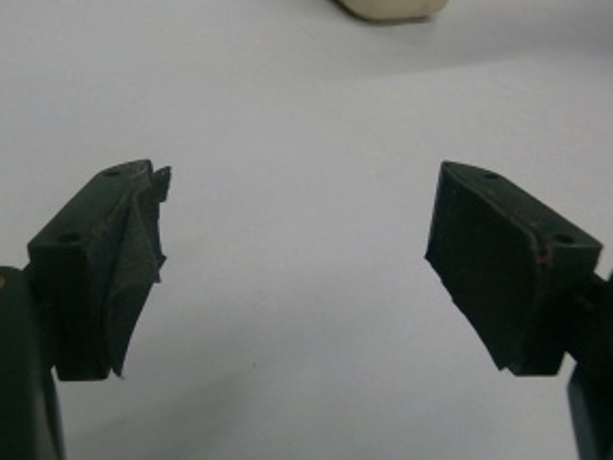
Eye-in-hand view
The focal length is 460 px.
<question>What depth would a depth sensor at the camera report for the spot at (539, 209)?</question>
<answer>8.9 cm.</answer>
<question>Which is nearer to us in this shot, the spot at (203, 388) or the spot at (96, 90)?</question>
<answer>The spot at (203, 388).</answer>
<question>Which one is closer up, the spot at (303, 350) or the spot at (467, 122)?</question>
<answer>The spot at (303, 350).</answer>
<question>What depth would a depth sensor at the camera report for the spot at (448, 424)?</question>
<answer>14.0 cm.</answer>
<question>What distance separates the spot at (288, 382) from the camera?</question>
<answer>13.5 cm.</answer>
<question>What's the straight distance from the spot at (288, 382) over to the spot at (303, 350)?</question>
<answer>1.2 cm.</answer>
